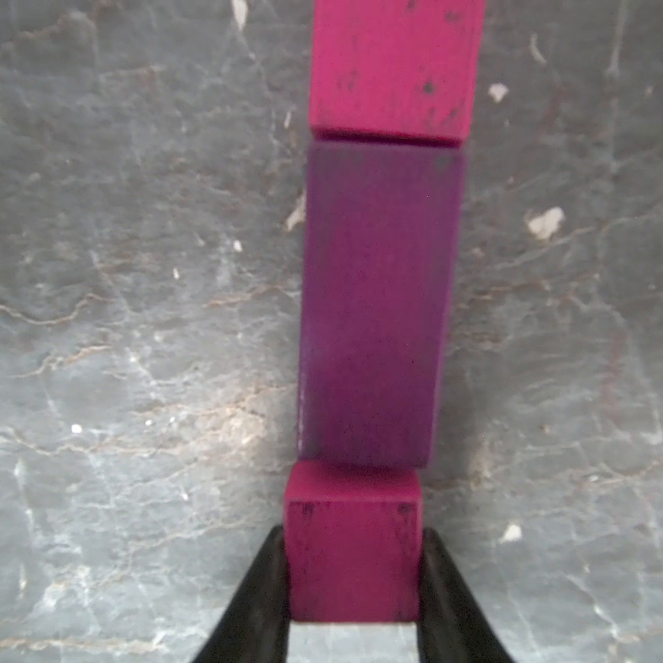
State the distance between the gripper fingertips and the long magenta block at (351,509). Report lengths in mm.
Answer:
23 millimetres.
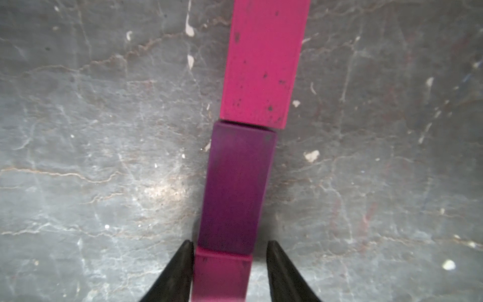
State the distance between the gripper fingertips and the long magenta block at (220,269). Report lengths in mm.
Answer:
13 millimetres.
